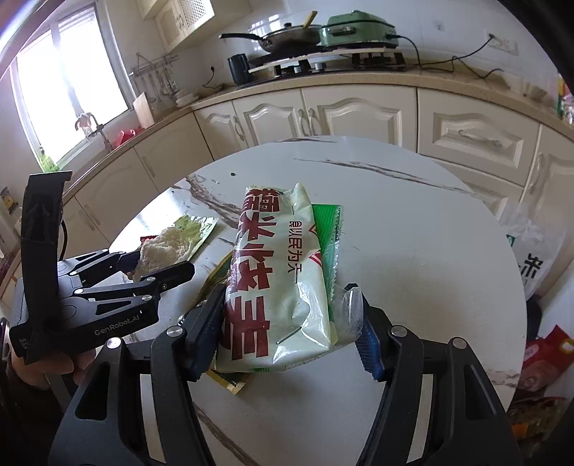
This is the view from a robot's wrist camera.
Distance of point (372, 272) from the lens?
Approx. 168 millimeters
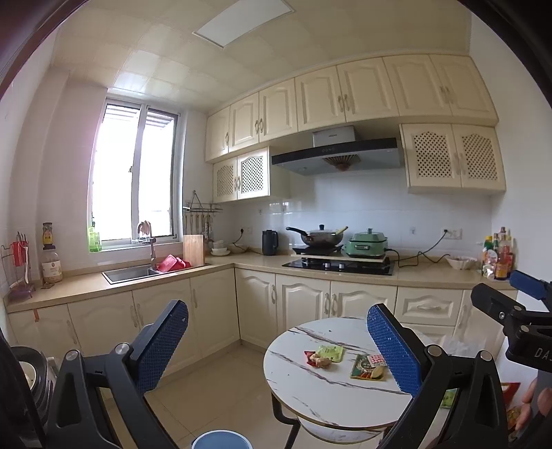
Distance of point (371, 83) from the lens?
Approx. 1187 millimeters
